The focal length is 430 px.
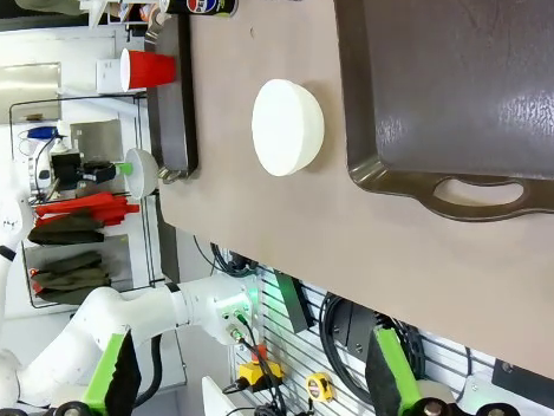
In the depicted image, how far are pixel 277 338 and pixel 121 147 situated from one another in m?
3.53

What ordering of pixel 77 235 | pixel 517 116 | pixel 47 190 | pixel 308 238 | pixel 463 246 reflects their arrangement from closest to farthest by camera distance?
pixel 517 116 < pixel 463 246 < pixel 308 238 < pixel 47 190 < pixel 77 235

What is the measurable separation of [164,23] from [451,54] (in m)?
0.79

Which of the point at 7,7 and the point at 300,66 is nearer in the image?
the point at 300,66

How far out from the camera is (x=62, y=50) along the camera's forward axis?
354.4 cm

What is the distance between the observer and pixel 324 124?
491mm

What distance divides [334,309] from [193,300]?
15.54 inches

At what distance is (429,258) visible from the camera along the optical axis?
1.245ft

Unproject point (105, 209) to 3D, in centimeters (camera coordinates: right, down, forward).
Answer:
(-179.4, 1.2, 425.8)

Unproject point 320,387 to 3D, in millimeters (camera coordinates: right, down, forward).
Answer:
(91, 355, 802)

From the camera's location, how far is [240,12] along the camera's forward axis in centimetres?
63.3

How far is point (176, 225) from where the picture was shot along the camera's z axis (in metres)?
1.06

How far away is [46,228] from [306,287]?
3931 millimetres

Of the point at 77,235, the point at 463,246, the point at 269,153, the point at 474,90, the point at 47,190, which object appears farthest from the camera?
the point at 77,235

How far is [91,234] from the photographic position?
165.87 inches

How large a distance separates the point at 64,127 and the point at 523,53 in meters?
4.14

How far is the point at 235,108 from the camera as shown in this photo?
686 millimetres

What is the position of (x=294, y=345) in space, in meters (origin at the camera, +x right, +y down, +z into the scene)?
(0.041, 0.299, 0.900)

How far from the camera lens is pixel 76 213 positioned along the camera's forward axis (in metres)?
4.09

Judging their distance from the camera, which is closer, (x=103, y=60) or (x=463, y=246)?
(x=463, y=246)

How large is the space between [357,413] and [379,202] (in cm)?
48.9

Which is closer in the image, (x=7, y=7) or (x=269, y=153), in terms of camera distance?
(x=269, y=153)

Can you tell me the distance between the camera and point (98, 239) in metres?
4.27
